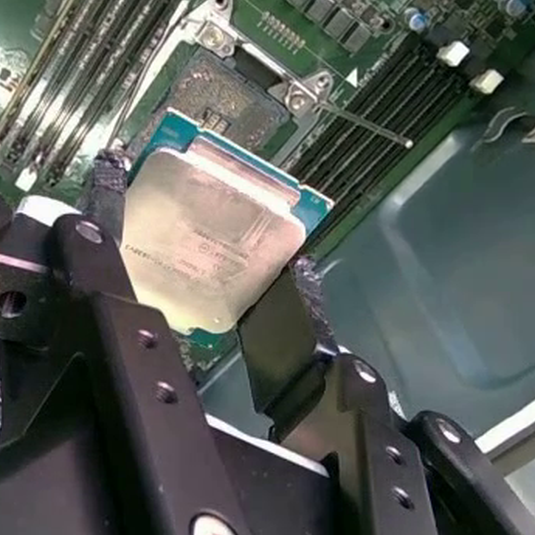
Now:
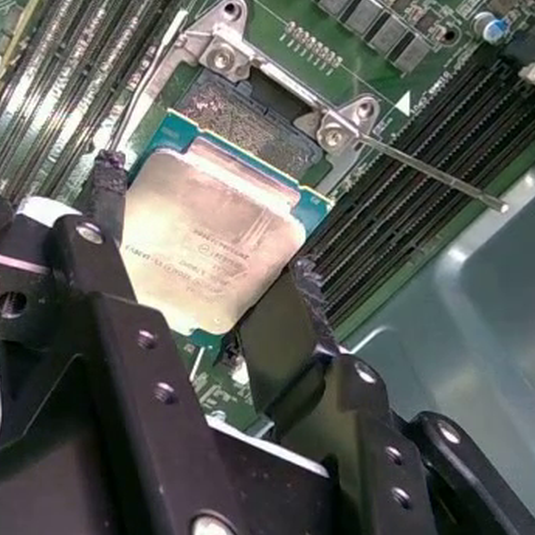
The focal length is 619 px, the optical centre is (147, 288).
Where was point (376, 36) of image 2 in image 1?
[329, 24]
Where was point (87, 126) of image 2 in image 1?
[107, 89]
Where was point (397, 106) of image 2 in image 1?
[347, 79]
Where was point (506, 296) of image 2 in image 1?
[428, 227]
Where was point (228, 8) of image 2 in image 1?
[219, 0]
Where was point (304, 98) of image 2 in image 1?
[276, 71]
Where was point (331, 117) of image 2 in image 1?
[296, 86]
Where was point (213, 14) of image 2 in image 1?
[207, 4]
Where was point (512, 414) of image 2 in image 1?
[424, 308]
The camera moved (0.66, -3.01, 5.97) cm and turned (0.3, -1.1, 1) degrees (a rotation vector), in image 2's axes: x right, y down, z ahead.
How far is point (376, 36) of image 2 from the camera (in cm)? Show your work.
Same point in image 1: (329, 24)
Lens distortion: small
Corrected for the turn = (329, 24) rotated by (-0.3, 1.1, -1) degrees = (337, 23)
Shift in x = 337 − 376 = -39 px
Pixels from centre = 337 − 147 = 190 px
Depth = (focal length × move right − pixels from centre × move ahead) ÷ shift = (619 × 0.66 − 190 × 5.97) ÷ (-39) = (408.54 − 1134.3) ÷ (-39) = -725.76 ÷ (-39) = 18.6 cm
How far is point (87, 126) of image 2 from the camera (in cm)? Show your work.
Same point in image 1: (107, 89)
Lens distortion: small
Corrected for the turn = (107, 89) rotated by (-0.3, 1.1, -1) degrees = (116, 93)
Shift in y = 93 − 126 = -33 px
Pixels from centre = 93 − 288 = -195 px
Depth = (focal length × move down − pixels from centre × move ahead) ÷ shift = (619 × (-3.01) − (-195) × 5.97) ÷ (-33) = (-1863.19 − (-1164.15)) ÷ (-33) = -699.04 ÷ (-33) = 21.2 cm
